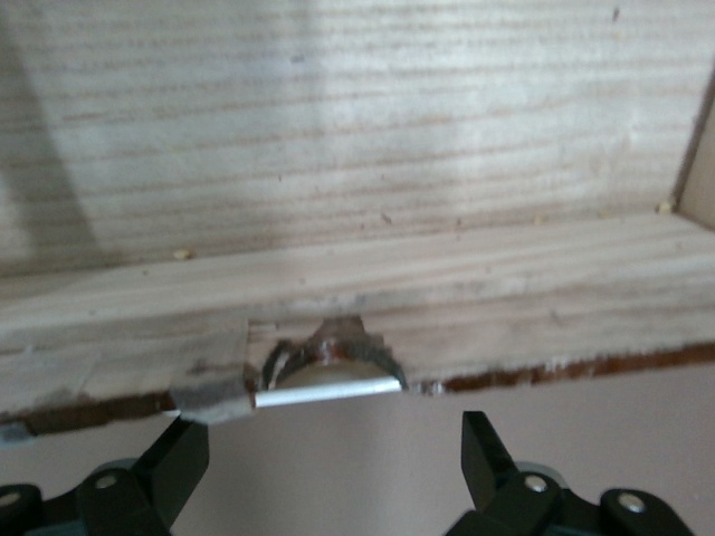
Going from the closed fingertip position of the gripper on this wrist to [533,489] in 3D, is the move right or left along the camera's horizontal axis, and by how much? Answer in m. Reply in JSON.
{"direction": "right", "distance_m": 0.052}

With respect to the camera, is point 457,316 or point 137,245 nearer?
point 457,316

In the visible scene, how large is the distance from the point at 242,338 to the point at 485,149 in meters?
0.109

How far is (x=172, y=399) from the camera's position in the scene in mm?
112

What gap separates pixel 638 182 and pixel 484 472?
0.427 ft

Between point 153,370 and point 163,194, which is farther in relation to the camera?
point 163,194

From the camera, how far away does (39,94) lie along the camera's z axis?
0.135 metres

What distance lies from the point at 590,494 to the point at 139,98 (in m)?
0.524

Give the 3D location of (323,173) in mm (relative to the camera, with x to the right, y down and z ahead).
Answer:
(-14, -36, 157)

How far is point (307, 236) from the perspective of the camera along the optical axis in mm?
167

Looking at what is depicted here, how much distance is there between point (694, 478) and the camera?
1.504ft

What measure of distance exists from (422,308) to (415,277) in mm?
13

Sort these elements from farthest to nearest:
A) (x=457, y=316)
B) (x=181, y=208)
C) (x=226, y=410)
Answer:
(x=181, y=208)
(x=457, y=316)
(x=226, y=410)

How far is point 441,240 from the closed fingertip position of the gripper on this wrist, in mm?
86

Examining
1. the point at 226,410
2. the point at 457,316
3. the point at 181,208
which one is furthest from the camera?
the point at 181,208

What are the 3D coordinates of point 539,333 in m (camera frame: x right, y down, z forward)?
(0.053, 0.018, 0.128)

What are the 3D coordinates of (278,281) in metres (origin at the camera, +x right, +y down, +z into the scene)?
(-0.028, 0.003, 0.150)

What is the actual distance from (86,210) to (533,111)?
0.164 meters

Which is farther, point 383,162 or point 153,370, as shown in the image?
point 383,162

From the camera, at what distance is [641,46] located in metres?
0.149

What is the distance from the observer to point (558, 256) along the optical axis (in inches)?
6.13

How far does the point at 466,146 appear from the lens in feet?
0.520

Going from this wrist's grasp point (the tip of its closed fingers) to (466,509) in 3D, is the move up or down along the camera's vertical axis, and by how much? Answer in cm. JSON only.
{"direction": "down", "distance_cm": 16.8}

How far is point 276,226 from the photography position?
0.164 meters

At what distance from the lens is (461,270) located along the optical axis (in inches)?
5.93

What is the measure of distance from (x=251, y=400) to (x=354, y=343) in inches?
1.27

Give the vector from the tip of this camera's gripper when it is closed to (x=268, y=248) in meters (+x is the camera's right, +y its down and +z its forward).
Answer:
(-0.025, -0.072, 0.004)
